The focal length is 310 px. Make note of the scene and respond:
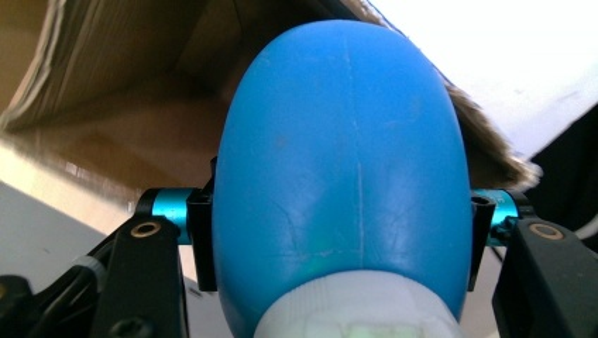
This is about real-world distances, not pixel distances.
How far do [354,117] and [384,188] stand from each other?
0.017 m

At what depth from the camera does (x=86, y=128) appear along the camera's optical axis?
12.1 cm

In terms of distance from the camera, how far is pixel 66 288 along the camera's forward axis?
2.53 inches

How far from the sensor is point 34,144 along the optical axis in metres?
0.099

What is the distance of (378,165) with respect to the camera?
64mm

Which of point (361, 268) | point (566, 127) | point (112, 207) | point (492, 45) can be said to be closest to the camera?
point (361, 268)

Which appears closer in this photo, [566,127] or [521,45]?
[521,45]

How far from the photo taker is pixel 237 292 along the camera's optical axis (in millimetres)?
67

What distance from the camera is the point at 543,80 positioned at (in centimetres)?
24.8

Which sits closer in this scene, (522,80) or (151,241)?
(151,241)

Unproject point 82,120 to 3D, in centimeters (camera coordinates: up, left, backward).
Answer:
(2.0, 8.7, -12.2)

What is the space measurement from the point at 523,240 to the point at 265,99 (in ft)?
0.219

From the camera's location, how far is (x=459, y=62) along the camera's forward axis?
0.792ft

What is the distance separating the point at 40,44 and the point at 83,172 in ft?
0.134

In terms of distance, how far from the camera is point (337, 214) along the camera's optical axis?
0.062 m

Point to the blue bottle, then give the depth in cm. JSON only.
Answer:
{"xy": [342, 162], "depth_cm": 6.4}

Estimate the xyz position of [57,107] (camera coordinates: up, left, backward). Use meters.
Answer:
(0.022, 0.088, -0.110)
